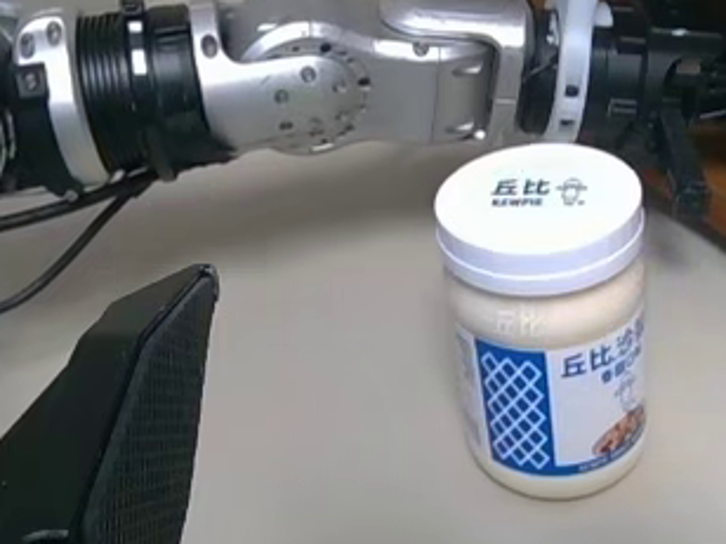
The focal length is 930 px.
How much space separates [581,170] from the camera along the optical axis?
24.8 centimetres

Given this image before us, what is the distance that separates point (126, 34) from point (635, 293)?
185mm

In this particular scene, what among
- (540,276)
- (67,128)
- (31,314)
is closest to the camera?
(540,276)

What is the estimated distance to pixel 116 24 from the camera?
1.027ft

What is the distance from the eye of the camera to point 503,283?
23.3cm

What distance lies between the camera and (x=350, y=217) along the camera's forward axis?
0.41m

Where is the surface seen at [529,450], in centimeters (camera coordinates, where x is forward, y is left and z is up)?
(26.2, -4.7, -5.0)

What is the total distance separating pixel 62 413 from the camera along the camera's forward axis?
80 mm

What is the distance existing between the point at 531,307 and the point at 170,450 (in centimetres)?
15.6

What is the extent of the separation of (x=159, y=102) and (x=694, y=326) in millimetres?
198

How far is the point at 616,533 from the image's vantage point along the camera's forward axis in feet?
0.85

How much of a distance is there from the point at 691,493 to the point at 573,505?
3.4 centimetres

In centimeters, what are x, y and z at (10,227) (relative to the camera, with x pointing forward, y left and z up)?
(32.0, 12.0, 1.5)

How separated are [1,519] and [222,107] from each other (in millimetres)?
253

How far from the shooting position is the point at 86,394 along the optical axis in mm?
82

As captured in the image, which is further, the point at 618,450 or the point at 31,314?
the point at 31,314

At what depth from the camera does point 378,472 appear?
0.29 metres

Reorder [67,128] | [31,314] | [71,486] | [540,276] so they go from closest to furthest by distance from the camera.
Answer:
[71,486] < [540,276] < [67,128] < [31,314]

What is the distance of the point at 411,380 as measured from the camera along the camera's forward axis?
323 mm

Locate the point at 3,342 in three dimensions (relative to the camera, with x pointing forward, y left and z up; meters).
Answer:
(0.380, 0.144, -0.028)

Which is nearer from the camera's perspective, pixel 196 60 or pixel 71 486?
pixel 71 486

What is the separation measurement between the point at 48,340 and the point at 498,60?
0.683 ft

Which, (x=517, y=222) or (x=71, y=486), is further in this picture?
(x=517, y=222)
